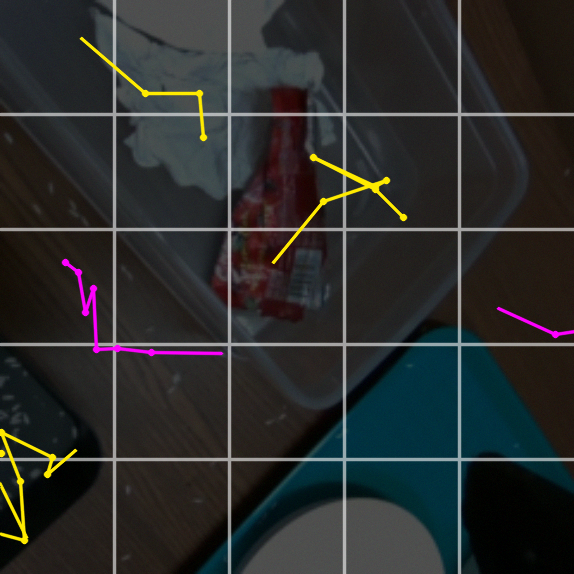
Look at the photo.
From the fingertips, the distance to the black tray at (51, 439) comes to two hundred thirty-three millimetres.
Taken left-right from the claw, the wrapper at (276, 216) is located thirty-five millimetres right.
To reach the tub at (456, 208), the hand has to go right.
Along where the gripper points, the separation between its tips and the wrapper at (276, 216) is two hundred twenty-seven millimetres.
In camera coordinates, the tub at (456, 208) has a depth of three hundred two millimetres.
